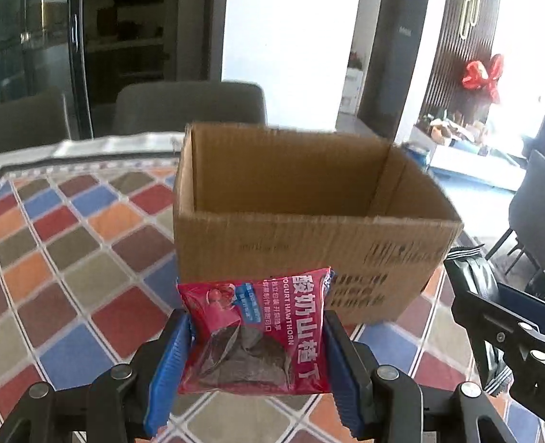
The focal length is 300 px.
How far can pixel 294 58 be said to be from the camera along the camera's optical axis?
1.227 m

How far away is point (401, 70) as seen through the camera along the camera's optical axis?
2.602 m

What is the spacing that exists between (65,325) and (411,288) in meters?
0.353

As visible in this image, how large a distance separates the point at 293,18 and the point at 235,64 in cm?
34.4

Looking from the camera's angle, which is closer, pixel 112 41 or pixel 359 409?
pixel 359 409

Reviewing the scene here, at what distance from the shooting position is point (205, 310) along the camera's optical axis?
0.362 ft

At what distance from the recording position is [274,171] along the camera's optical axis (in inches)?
12.62

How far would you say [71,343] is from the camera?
0.226 m

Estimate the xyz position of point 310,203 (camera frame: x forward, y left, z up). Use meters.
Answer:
(0.356, -0.046, 0.022)

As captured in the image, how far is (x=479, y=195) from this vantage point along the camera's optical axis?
2313 millimetres

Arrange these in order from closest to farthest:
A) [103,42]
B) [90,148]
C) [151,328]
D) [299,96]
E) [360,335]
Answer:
[151,328]
[360,335]
[90,148]
[299,96]
[103,42]

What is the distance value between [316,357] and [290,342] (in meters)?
0.012

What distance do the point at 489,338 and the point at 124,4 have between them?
148.00 inches

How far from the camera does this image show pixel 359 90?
3279 millimetres

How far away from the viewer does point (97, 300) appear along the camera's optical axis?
0.895ft

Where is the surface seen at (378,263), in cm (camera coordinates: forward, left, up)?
(22.1, -8.4, -3.2)

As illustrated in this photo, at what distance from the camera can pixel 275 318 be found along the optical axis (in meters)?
0.110

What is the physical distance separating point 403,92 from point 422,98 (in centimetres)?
49.7

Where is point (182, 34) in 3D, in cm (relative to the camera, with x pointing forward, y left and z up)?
(123.1, 43.7, 95.8)

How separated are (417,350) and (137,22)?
365.0cm

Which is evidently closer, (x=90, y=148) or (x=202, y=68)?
(x=90, y=148)

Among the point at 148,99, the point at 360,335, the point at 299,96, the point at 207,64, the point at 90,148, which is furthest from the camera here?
the point at 299,96

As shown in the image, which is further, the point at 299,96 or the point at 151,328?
the point at 299,96
